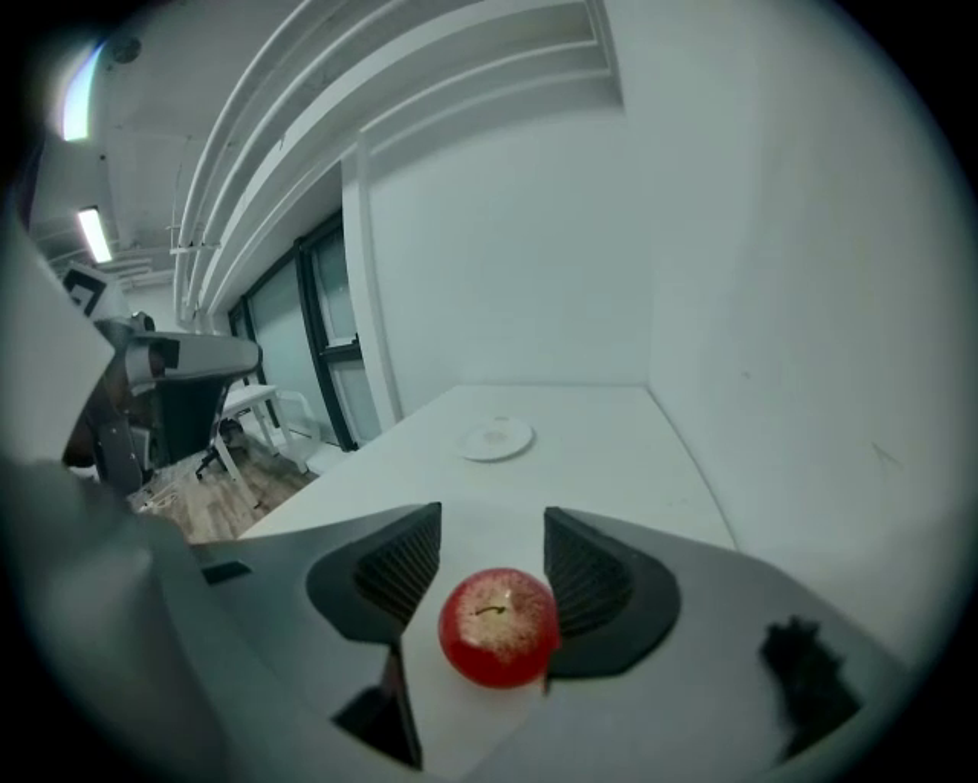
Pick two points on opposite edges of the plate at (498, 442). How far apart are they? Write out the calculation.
Real size ≈ 14.3 cm
Edges: (457, 447), (533, 432)
Apparent size = √((533 − 457)² + (447 − 432)²) = 77 px
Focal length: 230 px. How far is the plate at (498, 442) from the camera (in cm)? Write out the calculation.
Distance from the camera = focal length × real size ÷ apparent size = 230 × 14.3 ÷ 77 = 42.7 cm
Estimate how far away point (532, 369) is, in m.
0.697
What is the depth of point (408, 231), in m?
0.684
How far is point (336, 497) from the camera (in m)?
0.302
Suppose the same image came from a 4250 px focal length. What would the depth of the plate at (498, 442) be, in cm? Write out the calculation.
Distance from the camera = focal length × real size ÷ apparent size = 4250 × 14.3 ÷ 77 = 789.3 cm
